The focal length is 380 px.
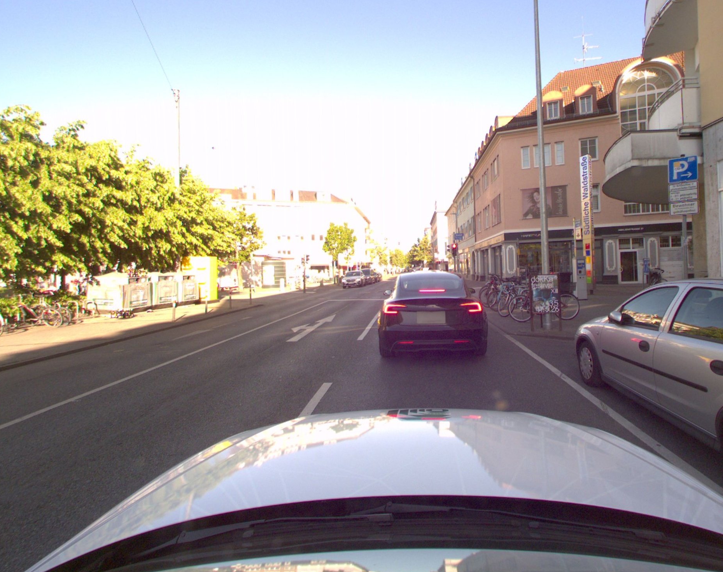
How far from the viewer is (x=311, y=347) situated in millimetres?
7809

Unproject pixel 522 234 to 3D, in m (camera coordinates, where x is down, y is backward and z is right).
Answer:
(-3.57, -25.25, 11.52)

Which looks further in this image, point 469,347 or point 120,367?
point 120,367

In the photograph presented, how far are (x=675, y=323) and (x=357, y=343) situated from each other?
5676mm

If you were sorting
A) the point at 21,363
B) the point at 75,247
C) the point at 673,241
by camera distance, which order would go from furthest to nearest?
the point at 673,241, the point at 75,247, the point at 21,363

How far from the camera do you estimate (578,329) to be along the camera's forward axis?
4.74 metres

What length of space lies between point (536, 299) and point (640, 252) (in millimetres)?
19867

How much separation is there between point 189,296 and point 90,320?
4589 millimetres

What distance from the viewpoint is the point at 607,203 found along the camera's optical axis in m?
22.6

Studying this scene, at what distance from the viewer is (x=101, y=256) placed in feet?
53.9

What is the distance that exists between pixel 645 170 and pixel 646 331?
729 cm

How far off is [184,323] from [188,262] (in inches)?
323

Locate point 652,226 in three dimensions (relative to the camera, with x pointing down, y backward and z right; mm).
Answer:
(-3659, -21410, 18501)

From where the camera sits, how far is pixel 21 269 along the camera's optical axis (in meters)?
13.3

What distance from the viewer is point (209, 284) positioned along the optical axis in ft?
68.7

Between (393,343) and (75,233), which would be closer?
(393,343)

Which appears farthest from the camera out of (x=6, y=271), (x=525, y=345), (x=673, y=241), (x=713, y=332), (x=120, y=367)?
(x=673, y=241)

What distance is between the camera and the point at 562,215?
24.0 meters

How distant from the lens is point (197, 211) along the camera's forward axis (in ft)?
70.4

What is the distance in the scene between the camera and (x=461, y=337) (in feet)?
18.7

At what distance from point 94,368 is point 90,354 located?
228 centimetres

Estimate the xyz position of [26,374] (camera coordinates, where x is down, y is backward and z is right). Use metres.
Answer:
(1.46, -7.48, -5.66)

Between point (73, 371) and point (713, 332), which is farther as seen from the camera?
point (73, 371)
